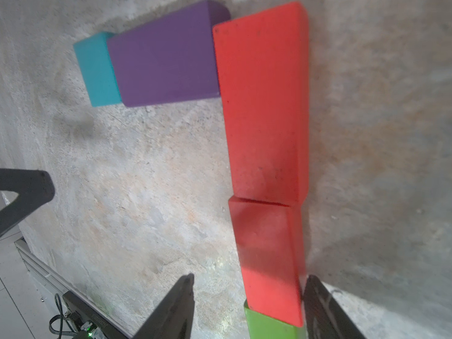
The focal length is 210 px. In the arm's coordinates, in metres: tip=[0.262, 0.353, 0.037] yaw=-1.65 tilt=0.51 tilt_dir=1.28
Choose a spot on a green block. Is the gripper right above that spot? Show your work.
Green block: pixel (265, 328)
Spot straight below the gripper: (254, 274)
Gap right in the picture ≈ 0.007 m
Gap up in the picture ≈ -0.033 m
Picture right, in the arm's axes = (cos(yaw), sin(yaw)) = (cos(-1.65), sin(-1.65)) = (-0.079, -0.997)
Picture up, in the arm's axes = (-sin(yaw), cos(yaw)) = (0.997, -0.079)
Move = gap right * picture right + gap up * picture up = 0.007 * (-0.079, -0.997) + (-0.033) * (0.997, -0.079) = (-0.033, -0.004) m
Target = tip + move = (0.262, 0.353) + (-0.033, -0.004) = (0.229, 0.349) m
Distance to move = sqrt((-0.033)^2 + (-0.004)^2) = 0.033 m
Lined up (within 0.02 m)? 0.033 >= 0.02, so no
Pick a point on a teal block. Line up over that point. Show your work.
Teal block: pixel (92, 53)
Spot straight below the gripper: (254, 274)
Gap right in the picture ≈ -0.093 m
Gap up in the picture ≈ 0.094 m
Picture right, in the arm's axes = (cos(yaw), sin(yaw)) = (cos(-1.65), sin(-1.65)) = (-0.079, -0.997)
Picture up, in the arm's axes = (-sin(yaw), cos(yaw)) = (0.997, -0.079)
Move = gap right * picture right + gap up * picture up = -0.093 * (-0.079, -0.997) + 0.094 * (0.997, -0.079) = (0.101, 0.085) m
Target = tip + move = (0.262, 0.353) + (0.101, 0.085) = (0.363, 0.438) m
Distance to move = sqrt(0.101^2 + 0.085^2) = 0.132 m
Lined up to begin with (within 0.02 m)? 0.132 >= 0.02, so no
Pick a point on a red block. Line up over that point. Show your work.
Red block: pixel (267, 225)
Spot straight below the gripper: (254, 274)
Gap right in the picture ≈ 0.006 m
Gap up in the picture ≈ 0.029 m
Picture right, in the arm's axes = (cos(yaw), sin(yaw)) = (cos(-1.65), sin(-1.65)) = (-0.079, -0.997)
Picture up, in the arm's axes = (-sin(yaw), cos(yaw)) = (0.997, -0.079)
Move = gap right * picture right + gap up * picture up = 0.006 * (-0.079, -0.997) + 0.029 * (0.997, -0.079) = (0.028, -0.008) m
Target = tip + move = (0.262, 0.353) + (0.028, -0.008) = (0.290, 0.345) m
Distance to move = sqrt(0.028^2 + (-0.008)^2) = 0.029 m
Lined up to begin with (within 0.02 m)? 0.029 >= 0.02, so no
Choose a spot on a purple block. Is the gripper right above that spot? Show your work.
Purple block: pixel (161, 55)
Spot straight below the gripper: (254, 274)
Gap right in the picture ≈ -0.043 m
Gap up in the picture ≈ 0.091 m
Picture right, in the arm's axes = (cos(yaw), sin(yaw)) = (cos(-1.65), sin(-1.65)) = (-0.079, -0.997)
Picture up, in the arm's axes = (-sin(yaw), cos(yaw)) = (0.997, -0.079)
Move = gap right * picture right + gap up * picture up = -0.043 * (-0.079, -0.997) + 0.091 * (0.997, -0.079) = (0.094, 0.036) m
Target = tip + move = (0.262, 0.353) + (0.094, 0.036) = (0.356, 0.389) m
Distance to move = sqrt(0.094^2 + 0.036^2) = 0.101 m
Lined up (within 0.02 m)? 0.101 >= 0.02, so no
